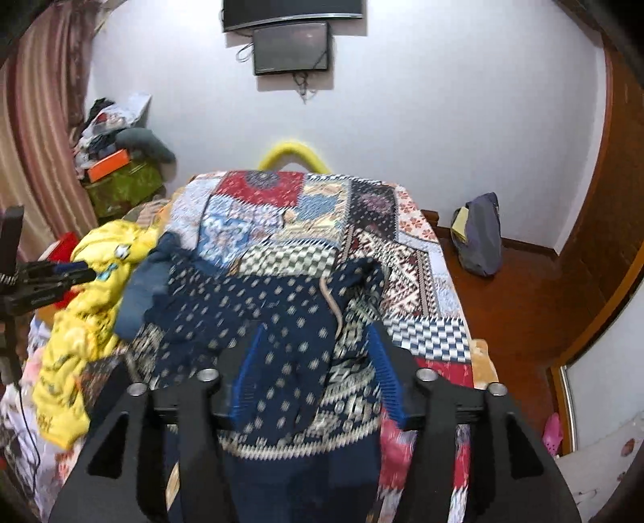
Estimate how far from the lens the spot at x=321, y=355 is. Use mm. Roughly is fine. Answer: 304 mm
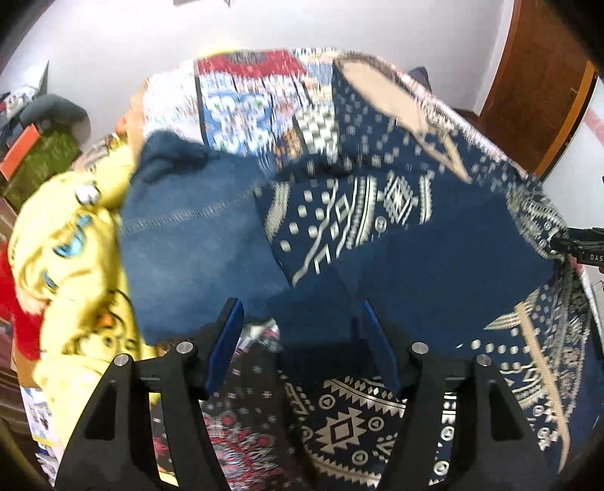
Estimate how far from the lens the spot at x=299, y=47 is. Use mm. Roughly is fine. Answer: 901 mm
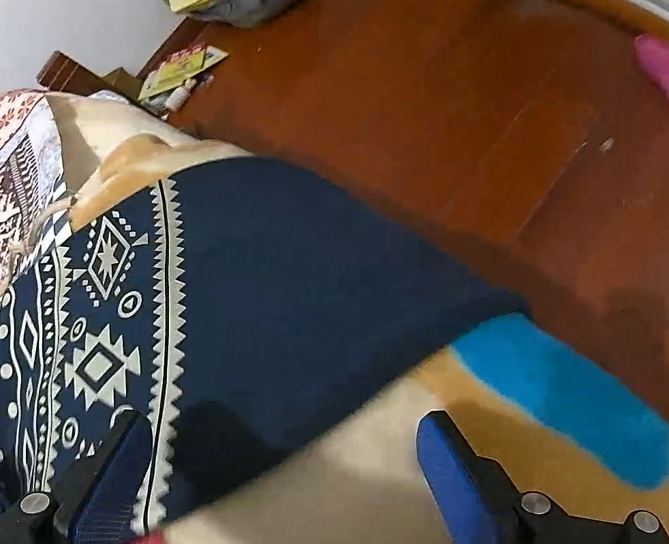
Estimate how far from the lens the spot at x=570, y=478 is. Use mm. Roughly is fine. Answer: 98 mm
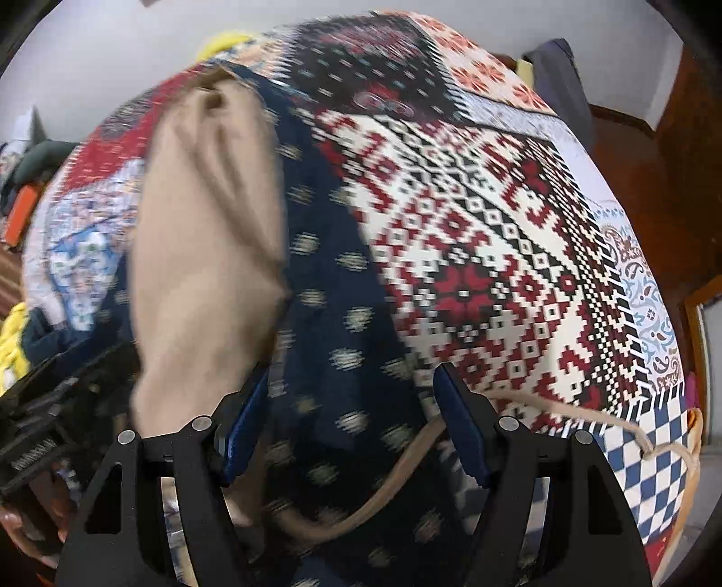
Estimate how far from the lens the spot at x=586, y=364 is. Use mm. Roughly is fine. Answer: 113 mm
